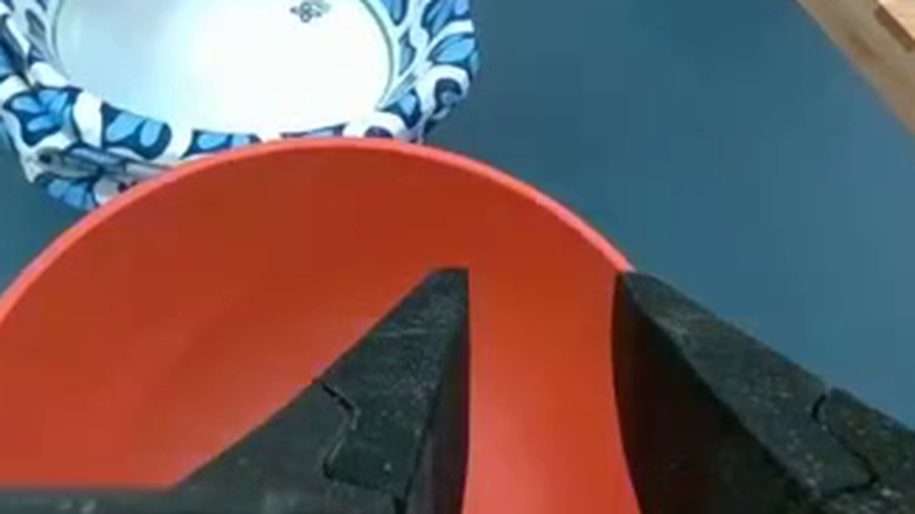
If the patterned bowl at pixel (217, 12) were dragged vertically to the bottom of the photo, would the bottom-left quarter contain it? yes
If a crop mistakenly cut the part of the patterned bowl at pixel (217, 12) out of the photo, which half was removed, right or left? left
